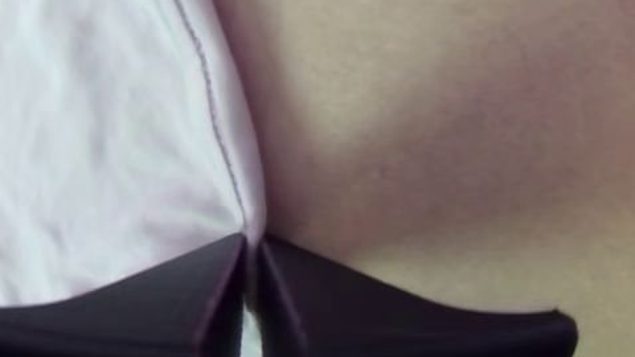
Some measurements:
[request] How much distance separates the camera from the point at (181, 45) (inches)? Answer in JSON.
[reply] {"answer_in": 4.1}
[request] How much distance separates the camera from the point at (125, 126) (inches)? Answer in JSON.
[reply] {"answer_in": 4.6}
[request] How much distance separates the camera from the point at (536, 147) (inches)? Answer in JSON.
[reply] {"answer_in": 3.6}
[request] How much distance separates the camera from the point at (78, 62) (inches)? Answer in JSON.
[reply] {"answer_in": 4.8}
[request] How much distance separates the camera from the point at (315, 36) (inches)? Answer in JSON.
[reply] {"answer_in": 3.9}
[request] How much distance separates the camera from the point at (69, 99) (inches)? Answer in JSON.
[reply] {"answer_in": 4.9}
